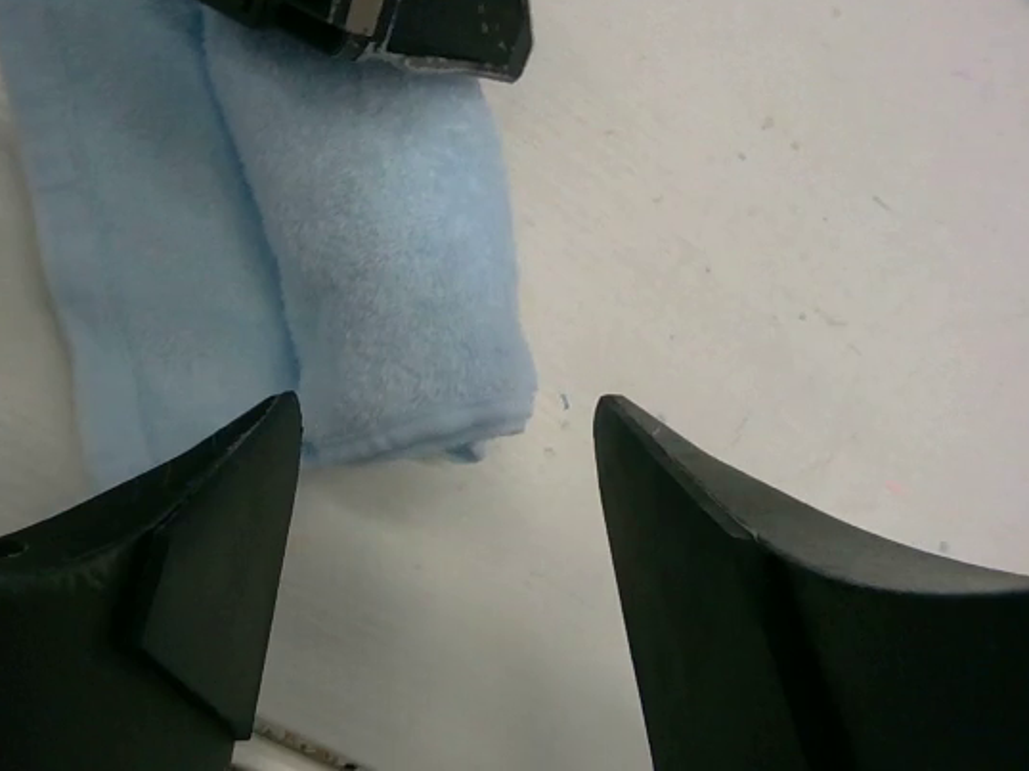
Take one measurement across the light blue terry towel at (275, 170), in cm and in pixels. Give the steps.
Actual size ≈ 12.5 cm
Edges: (37, 224), (492, 121)
Apparent size = sqrt((492 - 37)^2 + (224 - 121)^2) = 467 px
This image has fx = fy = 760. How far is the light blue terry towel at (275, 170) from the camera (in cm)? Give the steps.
Depth = focal length * actual size / apparent size = 760 * 12.5 / 467 = 20.3 cm
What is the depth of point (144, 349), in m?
0.198
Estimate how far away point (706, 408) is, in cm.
27.1
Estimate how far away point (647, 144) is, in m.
0.274
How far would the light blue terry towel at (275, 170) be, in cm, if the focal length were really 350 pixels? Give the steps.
Depth = focal length * actual size / apparent size = 350 * 12.5 / 467 = 9.4 cm
